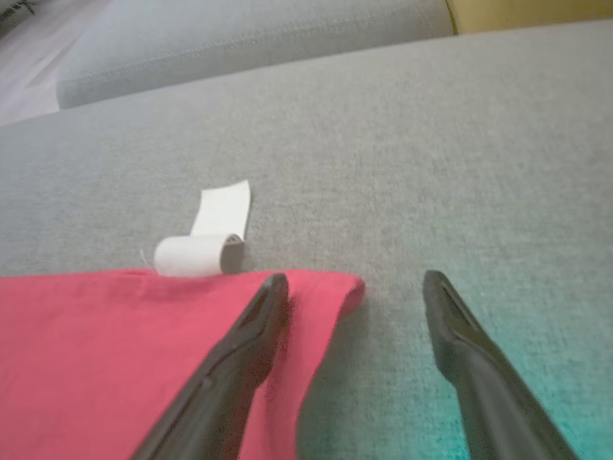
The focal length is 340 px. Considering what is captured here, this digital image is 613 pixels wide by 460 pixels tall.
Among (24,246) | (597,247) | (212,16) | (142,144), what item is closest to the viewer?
(597,247)

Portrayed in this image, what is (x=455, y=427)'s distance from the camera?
85 mm

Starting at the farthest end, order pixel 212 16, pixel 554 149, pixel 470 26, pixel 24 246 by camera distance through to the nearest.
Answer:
pixel 212 16 > pixel 470 26 > pixel 24 246 > pixel 554 149

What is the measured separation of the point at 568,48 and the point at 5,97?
6.606ft

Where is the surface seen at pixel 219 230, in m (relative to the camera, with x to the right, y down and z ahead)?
(-0.037, 0.001, 0.152)

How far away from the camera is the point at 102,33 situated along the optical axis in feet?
1.647

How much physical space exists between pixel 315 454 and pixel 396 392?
2.9 centimetres

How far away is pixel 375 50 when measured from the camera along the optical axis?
247mm

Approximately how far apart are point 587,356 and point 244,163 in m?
0.165

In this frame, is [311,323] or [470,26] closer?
[311,323]

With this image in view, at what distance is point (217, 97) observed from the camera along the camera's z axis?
0.803 feet

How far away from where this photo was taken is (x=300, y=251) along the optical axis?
0.135 m

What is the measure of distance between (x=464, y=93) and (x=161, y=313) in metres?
0.182

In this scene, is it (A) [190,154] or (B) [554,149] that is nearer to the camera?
(B) [554,149]

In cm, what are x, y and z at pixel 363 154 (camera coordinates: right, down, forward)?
(2.8, -3.6, 16.3)

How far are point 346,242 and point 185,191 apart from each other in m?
0.092

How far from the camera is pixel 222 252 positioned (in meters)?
0.136

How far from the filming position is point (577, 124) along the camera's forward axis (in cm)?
14.3

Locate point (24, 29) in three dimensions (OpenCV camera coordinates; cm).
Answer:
(-170.1, -120.9, 224.5)

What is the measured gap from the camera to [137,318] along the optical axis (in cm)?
13.2

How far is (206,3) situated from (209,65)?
9.3 centimetres

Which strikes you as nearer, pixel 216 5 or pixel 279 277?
pixel 279 277

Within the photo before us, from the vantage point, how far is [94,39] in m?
0.505
